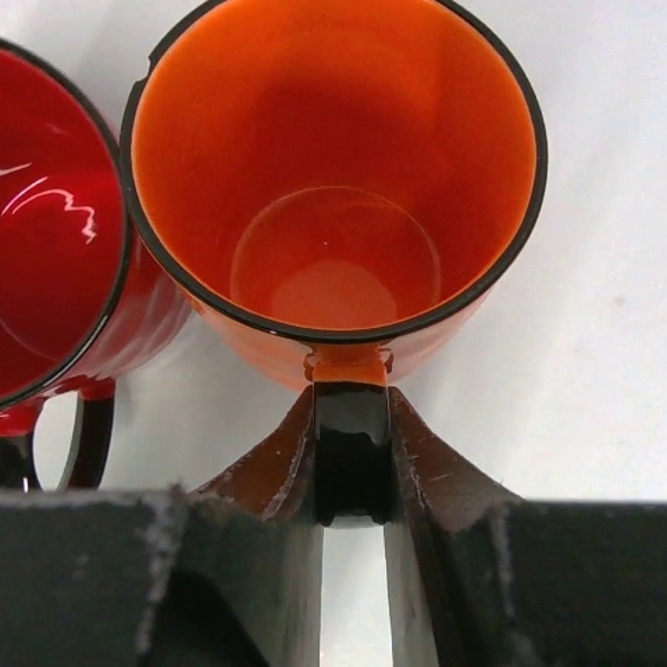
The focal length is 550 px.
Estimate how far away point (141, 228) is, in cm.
10.6
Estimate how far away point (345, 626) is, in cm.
20.9
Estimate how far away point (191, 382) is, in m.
0.204
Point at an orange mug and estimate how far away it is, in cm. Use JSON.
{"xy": [335, 159], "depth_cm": 16.9}
